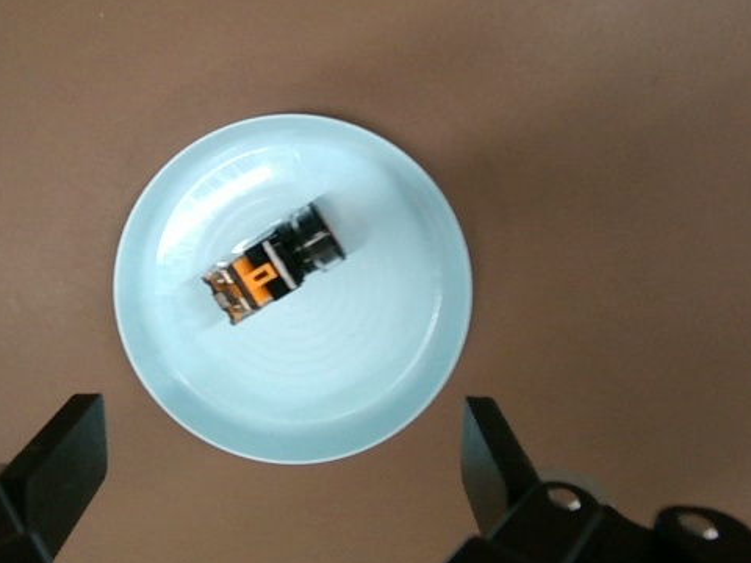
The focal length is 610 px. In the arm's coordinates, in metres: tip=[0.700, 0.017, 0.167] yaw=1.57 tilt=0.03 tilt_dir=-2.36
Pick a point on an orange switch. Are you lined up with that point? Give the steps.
Orange switch: at (276, 265)
Spot straight below the gripper: (311, 296)
Error right in the picture ≈ -0.015 m
Error up in the picture ≈ 0.023 m
Picture right, in the arm's axes = (cos(yaw), sin(yaw)) = (cos(1.57), sin(1.57)) = (0.001, 1.000)
Picture up, in the arm's axes = (-sin(yaw), cos(yaw)) = (-1.000, 0.001)
Move = error right × picture right + error up × picture up = -0.015 × (0.001, 1.000) + 0.023 × (-1.000, 0.001) = (-0.023, -0.015) m
Goal = tip + move = (0.700, 0.017) + (-0.023, -0.015) = (0.677, 0.002) m
Distance to move = √((-0.023)² + (-0.015)²) = 0.027 m
Lined up (within 0.02 m)? 0.027 ≥ 0.02, so no
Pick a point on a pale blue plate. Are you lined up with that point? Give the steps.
Pale blue plate: at (396, 352)
Spot straight below the gripper: (311, 296)
Error right in the picture ≈ 0.046 m
Error up in the picture ≈ -0.032 m
Picture right, in the arm's axes = (cos(yaw), sin(yaw)) = (cos(1.57), sin(1.57)) = (0.001, 1.000)
Picture up, in the arm's axes = (-sin(yaw), cos(yaw)) = (-1.000, 0.001)
Move = error right × picture right + error up × picture up = 0.046 × (0.001, 1.000) + (-0.032) × (-1.000, 0.001) = (0.032, 0.046) m
Goal = tip + move = (0.700, 0.017) + (0.032, 0.046) = (0.732, 0.063) m
Distance to move = √(0.032² + 0.046²) = 0.056 m
Lined up (within 0.02 m)? 0.056 ≥ 0.02, so no
